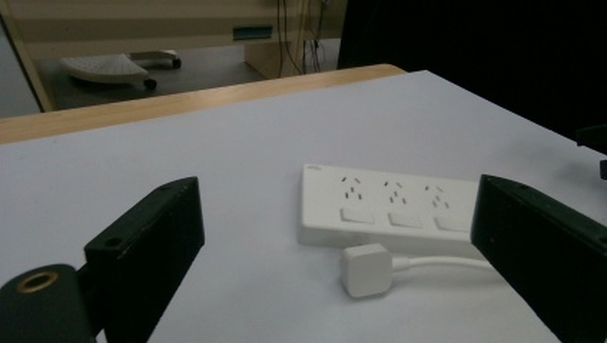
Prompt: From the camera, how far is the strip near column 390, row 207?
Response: 0.288m

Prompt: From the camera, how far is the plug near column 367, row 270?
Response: 0.231m

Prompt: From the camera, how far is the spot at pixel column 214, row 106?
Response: 0.472m

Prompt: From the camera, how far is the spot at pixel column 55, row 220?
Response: 0.257m

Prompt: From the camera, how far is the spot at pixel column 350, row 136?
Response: 0.426m

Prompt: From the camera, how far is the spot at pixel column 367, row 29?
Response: 1.413m

